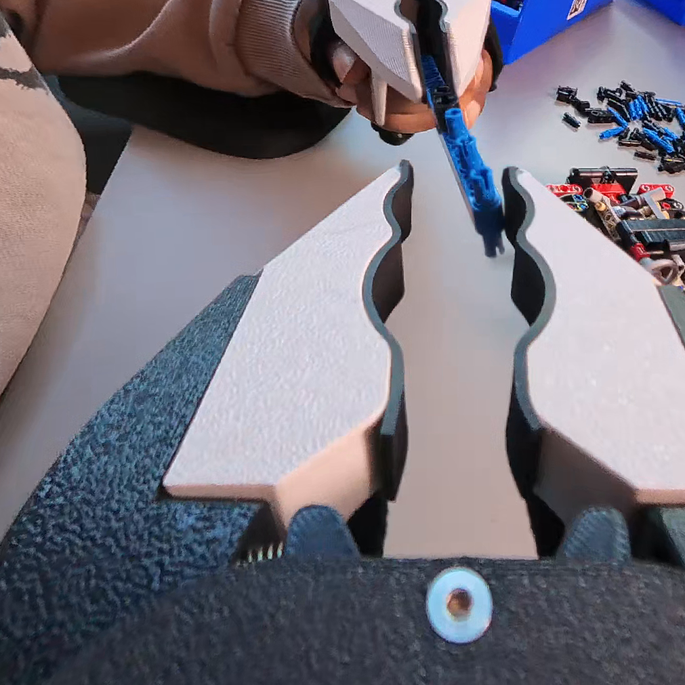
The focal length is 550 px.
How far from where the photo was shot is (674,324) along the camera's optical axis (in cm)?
7.8

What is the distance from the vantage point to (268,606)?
5.8cm

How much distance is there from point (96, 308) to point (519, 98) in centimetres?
32.5

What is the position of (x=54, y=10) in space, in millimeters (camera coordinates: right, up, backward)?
(-173, 206, -343)

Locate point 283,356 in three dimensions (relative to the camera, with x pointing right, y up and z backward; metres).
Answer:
(-0.007, -0.001, -0.086)

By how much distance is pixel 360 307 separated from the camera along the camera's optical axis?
91 millimetres

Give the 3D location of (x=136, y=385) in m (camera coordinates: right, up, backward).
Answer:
(-0.027, -0.004, -0.087)

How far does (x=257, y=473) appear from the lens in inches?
2.86

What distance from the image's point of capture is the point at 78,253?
29.4 cm

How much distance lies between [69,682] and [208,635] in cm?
1.1

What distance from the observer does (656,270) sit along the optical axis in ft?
0.709

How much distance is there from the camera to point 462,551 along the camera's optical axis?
0.705 feet

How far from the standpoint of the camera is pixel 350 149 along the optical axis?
34.8 centimetres

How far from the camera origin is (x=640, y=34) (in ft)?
1.565
